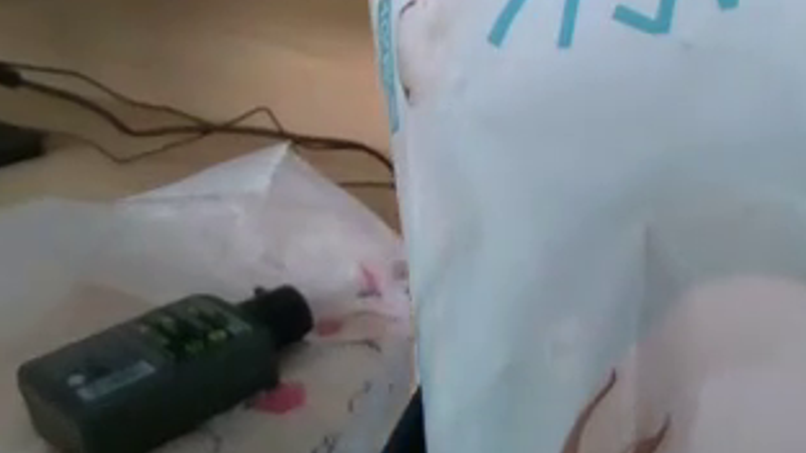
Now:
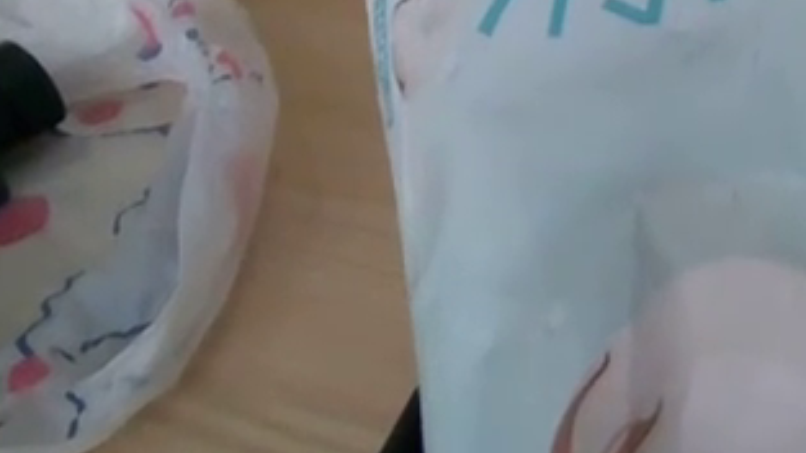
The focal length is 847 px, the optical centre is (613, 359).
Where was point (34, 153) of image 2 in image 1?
[289, 352]
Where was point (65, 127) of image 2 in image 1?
[308, 337]
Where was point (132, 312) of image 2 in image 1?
out of view
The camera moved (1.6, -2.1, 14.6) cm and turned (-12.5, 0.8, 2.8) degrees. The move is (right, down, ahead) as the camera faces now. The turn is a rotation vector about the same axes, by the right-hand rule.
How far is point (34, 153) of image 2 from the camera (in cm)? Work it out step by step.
Same point in image 1: (289, 352)
Lens distortion: small
With the camera's turn undone = (289, 352) rotated by (12.5, -0.8, -2.8) degrees = (263, 180)
Disparity in x = 263 − 34 = 229 px
Pixels from centre = 263 − 613 = -350 px
Depth = (focal length × move right − pixels from centre × move ahead) / disparity = (847 × 1.6 − (-350) × 14.6) / 229 = (1355.2 − (-5110)) / 229 = 6465.2 / 229 = 28.2 cm
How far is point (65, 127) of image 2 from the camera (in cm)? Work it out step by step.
Same point in image 1: (308, 337)
Lens distortion: small
With the camera's turn undone = (308, 337) rotated by (12.5, -0.8, -2.8) degrees = (280, 163)
Disparity in x = 280 − 65 = 215 px
Pixels from centre = 280 − 613 = -333 px
Depth = (focal length × move right − pixels from centre × move ahead) / disparity = (847 × 1.6 − (-333) × 14.6) / 215 = (1355.2 − (-4861.8)) / 215 = 6217 / 215 = 28.9 cm
